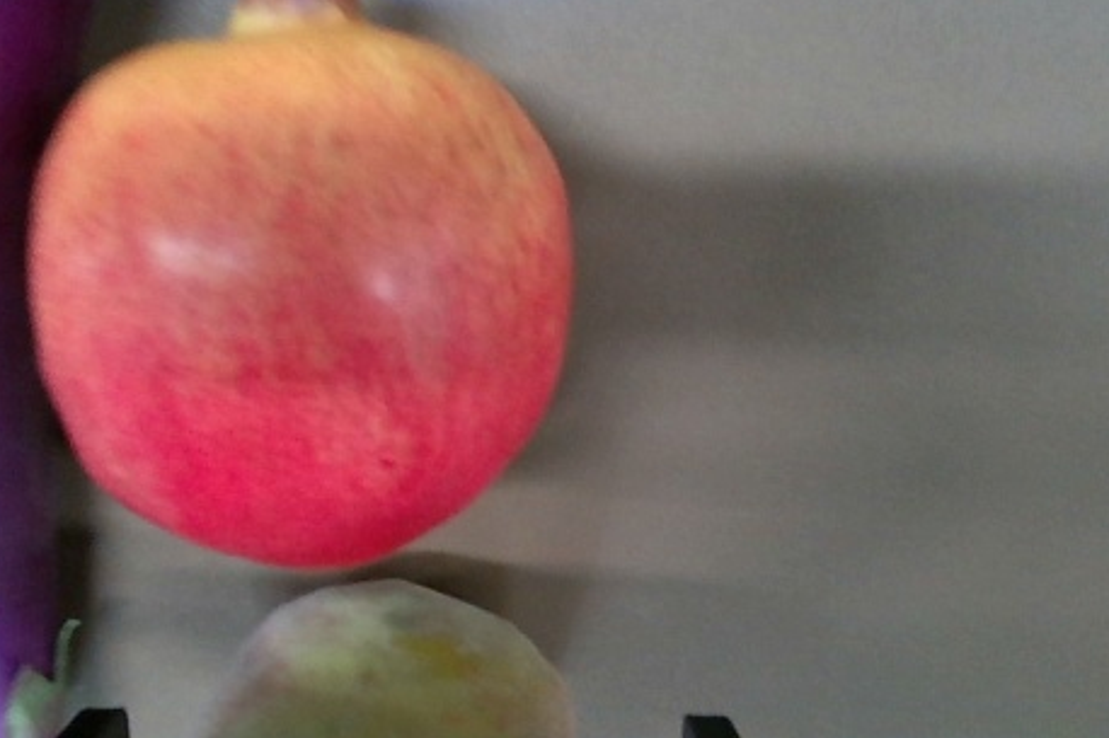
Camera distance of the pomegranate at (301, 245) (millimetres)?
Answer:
102 mm
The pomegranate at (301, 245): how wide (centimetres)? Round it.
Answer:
7 cm
